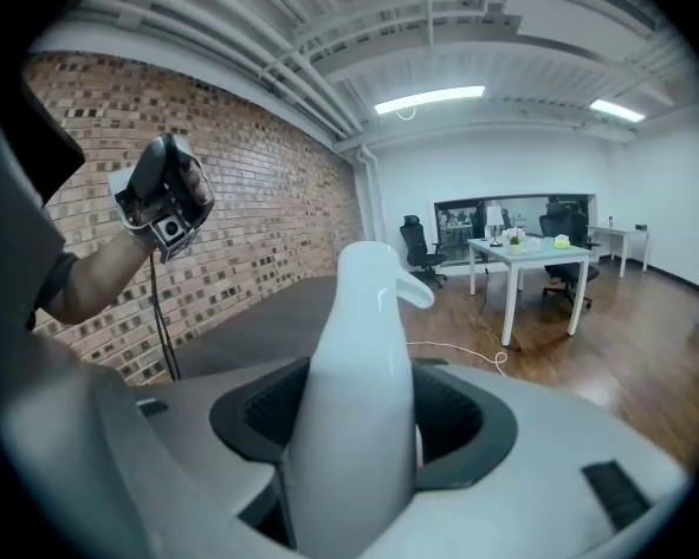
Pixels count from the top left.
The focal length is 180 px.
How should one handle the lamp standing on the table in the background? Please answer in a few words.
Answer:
Hold it upright by its base.
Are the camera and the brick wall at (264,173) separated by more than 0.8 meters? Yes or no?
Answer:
Yes
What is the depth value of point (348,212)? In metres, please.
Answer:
2.80 meters
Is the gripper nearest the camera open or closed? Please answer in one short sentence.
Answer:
The gripper is closed around a smooth white object.
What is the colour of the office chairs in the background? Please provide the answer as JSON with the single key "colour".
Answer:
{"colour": "black"}
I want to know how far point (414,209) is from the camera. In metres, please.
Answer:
2.90 meters
